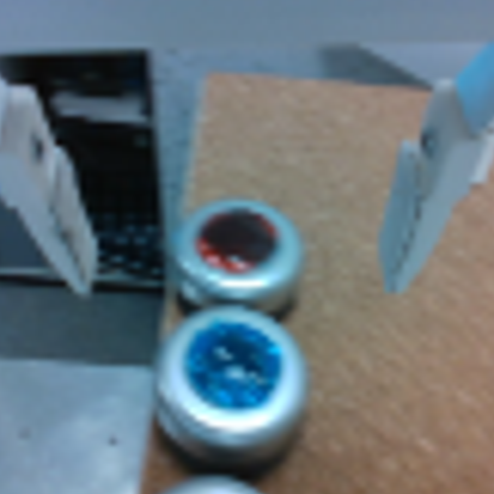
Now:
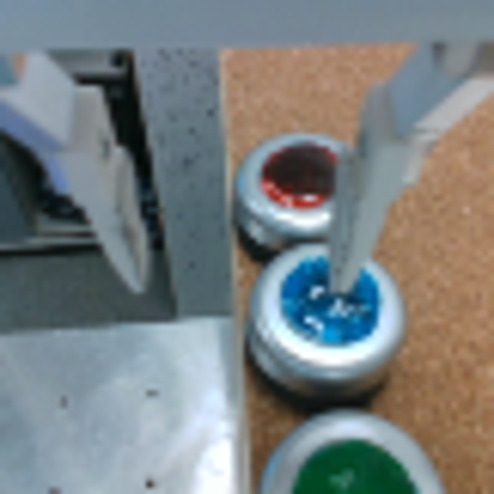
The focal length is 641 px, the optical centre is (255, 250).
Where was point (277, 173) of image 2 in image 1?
[214, 235]
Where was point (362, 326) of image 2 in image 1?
[259, 395]
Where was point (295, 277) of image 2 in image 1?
[205, 337]
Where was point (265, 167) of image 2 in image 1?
[203, 227]
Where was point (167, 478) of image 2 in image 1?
out of view
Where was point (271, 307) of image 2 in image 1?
[176, 362]
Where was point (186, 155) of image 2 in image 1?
hidden
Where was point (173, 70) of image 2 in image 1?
[190, 126]
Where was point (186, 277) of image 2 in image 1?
hidden
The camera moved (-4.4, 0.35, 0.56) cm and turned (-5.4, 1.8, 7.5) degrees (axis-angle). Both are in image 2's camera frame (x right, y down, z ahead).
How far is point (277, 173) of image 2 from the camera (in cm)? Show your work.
Match in image 1: (214, 235)
Lens distortion: small
Corrected for the turn = (214, 235) rotated by (5.4, -1.8, -7.5) degrees = (188, 181)
Disparity in x = 188 - 277 = -89 px
Pixels from centre = 188 - 255 = -67 px
Depth = (focal length × move right - pixels from centre × move ahead) / disparity = (641 × (-4.4) - (-67) × 0.56) / (-89) = (-2820.4 - (-37.52)) / (-89) = -2782.88 / (-89) = 31.3 cm
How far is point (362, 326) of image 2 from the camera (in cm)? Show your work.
Match in image 1: (259, 395)
Lens distortion: small
Corrected for the turn = (259, 395) rotated by (5.4, -1.8, -7.5) degrees = (254, 332)
Disparity in x = 254 - 362 = -108 px
Pixels from centre = 254 - 255 = -1 px
Depth = (focal length × move right - pixels from centre × move ahead) / disparity = (641 × (-4.4) - (-1) × 0.56) / (-108) = (-2820.4 - (-0.56)) / (-108) = -2819.84 / (-108) = 26.1 cm
